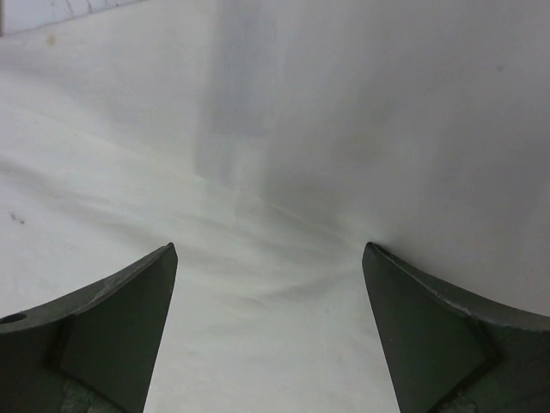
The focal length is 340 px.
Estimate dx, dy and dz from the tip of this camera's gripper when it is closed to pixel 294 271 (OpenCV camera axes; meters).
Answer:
(0.013, 0.012, 0.024)

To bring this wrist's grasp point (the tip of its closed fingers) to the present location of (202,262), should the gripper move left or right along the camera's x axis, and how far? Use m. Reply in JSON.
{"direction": "left", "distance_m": 0.040}

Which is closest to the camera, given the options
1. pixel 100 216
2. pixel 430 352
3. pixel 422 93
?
pixel 430 352

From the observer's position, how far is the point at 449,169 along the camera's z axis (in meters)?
0.130

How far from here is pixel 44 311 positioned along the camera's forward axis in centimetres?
8.1

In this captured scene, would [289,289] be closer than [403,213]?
No

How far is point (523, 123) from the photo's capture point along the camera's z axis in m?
0.116

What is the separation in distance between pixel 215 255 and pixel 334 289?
0.071 metres

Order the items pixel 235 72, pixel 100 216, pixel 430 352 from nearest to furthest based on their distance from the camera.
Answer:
1. pixel 430 352
2. pixel 235 72
3. pixel 100 216

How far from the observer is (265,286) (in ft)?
0.601

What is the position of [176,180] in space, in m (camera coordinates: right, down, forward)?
(-0.055, -0.015, 0.191)

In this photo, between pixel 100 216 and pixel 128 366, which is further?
pixel 100 216

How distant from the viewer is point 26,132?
24.1 centimetres

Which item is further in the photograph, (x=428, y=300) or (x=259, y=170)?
(x=259, y=170)

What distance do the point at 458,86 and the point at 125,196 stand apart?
0.620 ft

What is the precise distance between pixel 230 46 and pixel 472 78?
102 mm

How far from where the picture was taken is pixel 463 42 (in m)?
0.117

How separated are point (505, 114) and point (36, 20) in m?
0.259

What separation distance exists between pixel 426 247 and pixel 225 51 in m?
0.127

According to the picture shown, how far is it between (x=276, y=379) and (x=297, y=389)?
0.014 m

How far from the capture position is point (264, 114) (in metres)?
0.158

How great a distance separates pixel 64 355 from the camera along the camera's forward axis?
71mm

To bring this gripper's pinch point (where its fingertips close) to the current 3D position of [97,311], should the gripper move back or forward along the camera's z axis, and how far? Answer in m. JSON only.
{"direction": "back", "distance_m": 0.065}

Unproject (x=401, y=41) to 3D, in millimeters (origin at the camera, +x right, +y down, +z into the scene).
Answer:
(48, -62, 126)

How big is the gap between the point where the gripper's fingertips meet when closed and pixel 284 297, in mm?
42

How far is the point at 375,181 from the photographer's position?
0.143m

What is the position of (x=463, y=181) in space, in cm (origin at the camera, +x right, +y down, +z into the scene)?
(7.3, -1.0, 12.9)
